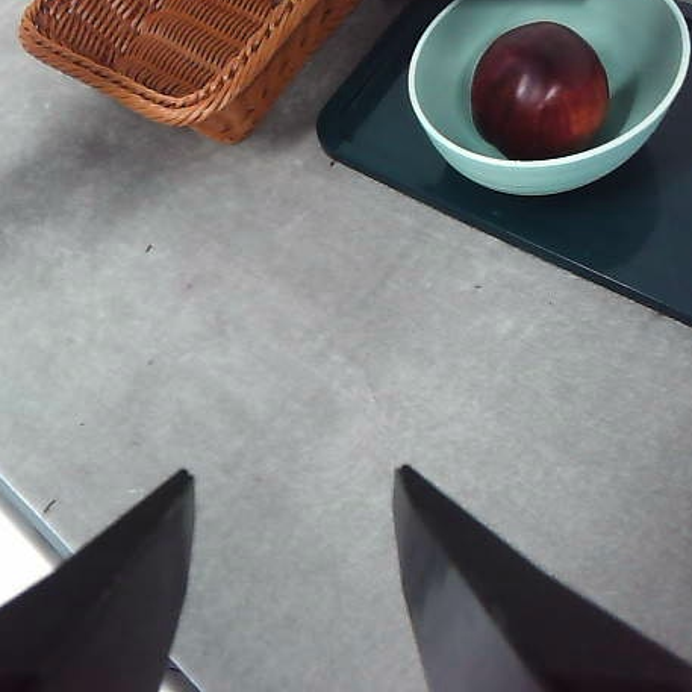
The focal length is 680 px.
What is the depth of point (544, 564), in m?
0.278
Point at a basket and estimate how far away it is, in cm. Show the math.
Position in the image: (190, 44)
Endpoints: (31, 54), (311, 54)
Apparent size = 311 - 31 = 280 px
Actual size ~ 17.6 cm
Distance = focal length * actual size / apparent size = 680 * 17.6 / 280 = 42.7 cm
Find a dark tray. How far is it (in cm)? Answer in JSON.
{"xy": [667, 230], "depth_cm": 31.5}
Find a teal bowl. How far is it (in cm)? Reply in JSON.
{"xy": [627, 17], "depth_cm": 31.4}
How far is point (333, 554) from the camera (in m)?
0.304
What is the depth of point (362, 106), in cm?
40.4
